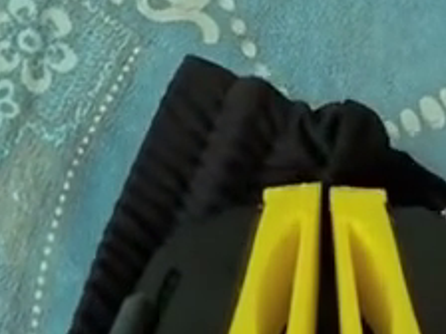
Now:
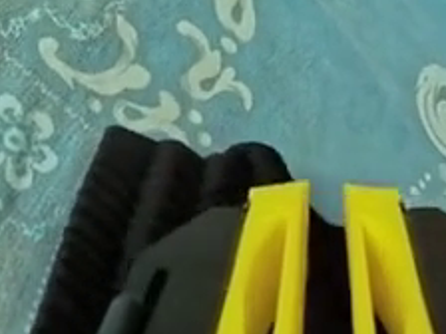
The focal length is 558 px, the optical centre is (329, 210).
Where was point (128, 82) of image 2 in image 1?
out of view
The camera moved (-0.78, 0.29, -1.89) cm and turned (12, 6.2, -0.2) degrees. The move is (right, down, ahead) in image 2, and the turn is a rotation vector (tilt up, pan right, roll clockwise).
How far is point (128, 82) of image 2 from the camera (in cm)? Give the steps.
Match in image 1: out of view, so can't triangulate
Depth: about 26.7 cm
